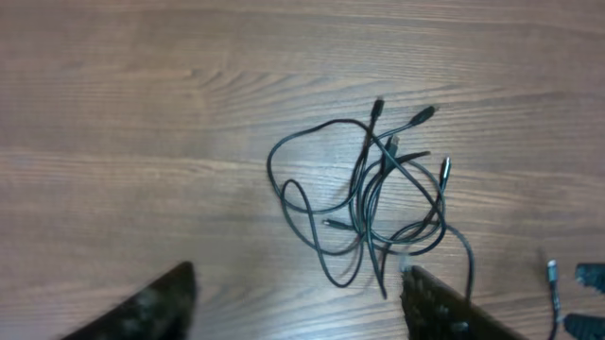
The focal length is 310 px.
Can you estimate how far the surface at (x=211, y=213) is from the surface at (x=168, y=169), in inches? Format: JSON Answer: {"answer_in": 3.2}
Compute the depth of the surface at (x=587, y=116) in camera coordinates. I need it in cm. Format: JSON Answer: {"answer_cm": 44.1}
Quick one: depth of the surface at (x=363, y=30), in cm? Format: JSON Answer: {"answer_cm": 43.5}
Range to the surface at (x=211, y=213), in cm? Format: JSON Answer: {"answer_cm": 39.9}
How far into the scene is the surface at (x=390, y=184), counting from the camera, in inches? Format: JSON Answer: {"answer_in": 16.4}
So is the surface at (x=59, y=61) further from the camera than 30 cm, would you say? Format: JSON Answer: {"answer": true}
